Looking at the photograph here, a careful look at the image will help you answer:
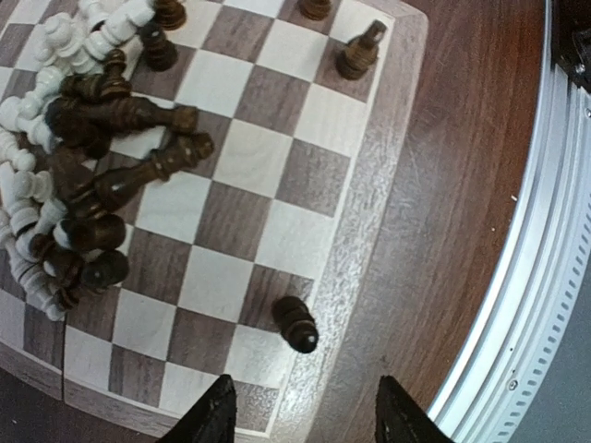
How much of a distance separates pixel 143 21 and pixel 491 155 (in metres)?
0.230

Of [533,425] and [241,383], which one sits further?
[533,425]

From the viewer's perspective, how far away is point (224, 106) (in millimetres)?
135

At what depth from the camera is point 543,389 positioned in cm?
21.5

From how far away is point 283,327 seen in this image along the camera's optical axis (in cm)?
11.7

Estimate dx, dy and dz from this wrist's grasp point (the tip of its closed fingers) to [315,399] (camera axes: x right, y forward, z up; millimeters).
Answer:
(5, 57, -37)

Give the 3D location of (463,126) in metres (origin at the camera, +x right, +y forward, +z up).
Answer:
(0.109, 0.186, 0.071)

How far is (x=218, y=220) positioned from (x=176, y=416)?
108mm

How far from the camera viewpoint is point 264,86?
13.8cm

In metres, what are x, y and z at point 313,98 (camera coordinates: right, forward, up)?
(0.005, 0.143, 0.064)

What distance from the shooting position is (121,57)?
0.375 feet

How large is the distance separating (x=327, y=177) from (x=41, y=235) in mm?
138

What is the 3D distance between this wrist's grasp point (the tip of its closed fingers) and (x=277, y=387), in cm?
6.1

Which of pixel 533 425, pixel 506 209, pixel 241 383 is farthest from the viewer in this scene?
pixel 533 425

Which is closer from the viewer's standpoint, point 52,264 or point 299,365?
point 52,264

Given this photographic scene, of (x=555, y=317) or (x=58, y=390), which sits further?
(x=555, y=317)

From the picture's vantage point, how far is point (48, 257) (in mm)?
107

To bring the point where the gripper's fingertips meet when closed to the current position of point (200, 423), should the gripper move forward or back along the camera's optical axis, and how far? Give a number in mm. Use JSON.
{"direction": "back", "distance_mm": 29}

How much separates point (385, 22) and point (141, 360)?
225mm

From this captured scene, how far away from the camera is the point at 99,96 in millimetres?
111

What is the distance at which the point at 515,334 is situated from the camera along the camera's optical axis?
20.3 centimetres

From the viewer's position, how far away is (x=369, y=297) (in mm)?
178

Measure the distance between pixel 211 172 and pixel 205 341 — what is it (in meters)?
0.080

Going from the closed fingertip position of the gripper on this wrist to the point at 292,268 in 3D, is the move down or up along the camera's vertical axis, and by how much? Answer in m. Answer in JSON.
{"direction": "up", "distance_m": 0.035}

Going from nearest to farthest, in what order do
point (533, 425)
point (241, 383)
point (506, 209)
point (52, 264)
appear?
1. point (52, 264)
2. point (241, 383)
3. point (506, 209)
4. point (533, 425)

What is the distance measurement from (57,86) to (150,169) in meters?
0.073

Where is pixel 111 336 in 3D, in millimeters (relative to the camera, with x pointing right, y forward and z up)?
(-96, 129, -53)
